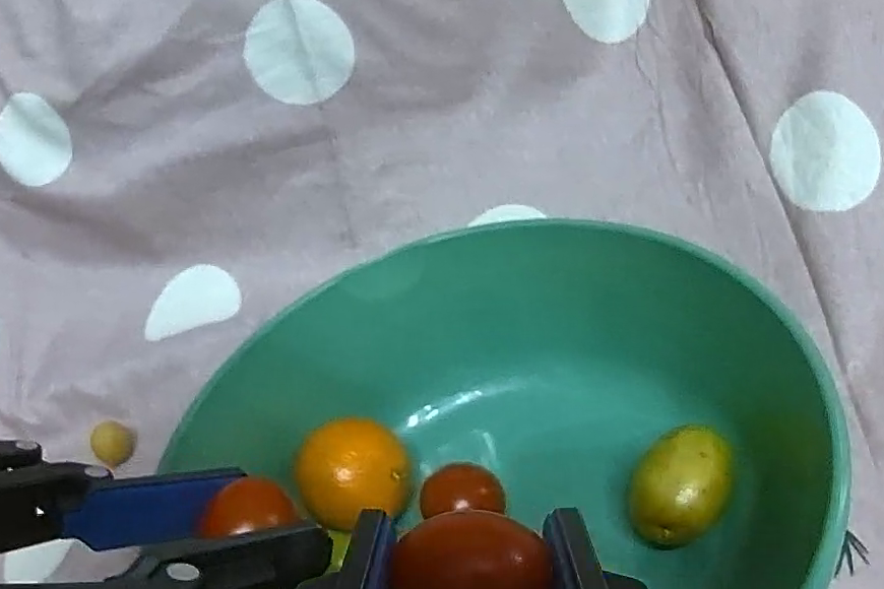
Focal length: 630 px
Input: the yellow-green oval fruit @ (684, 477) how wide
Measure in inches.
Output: 1.7 in.
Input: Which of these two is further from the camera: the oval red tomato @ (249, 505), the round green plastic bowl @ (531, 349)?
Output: The round green plastic bowl.
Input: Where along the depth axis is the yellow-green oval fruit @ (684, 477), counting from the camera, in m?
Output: 0.192 m.
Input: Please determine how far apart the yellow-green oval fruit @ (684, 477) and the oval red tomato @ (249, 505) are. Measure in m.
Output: 0.133 m.
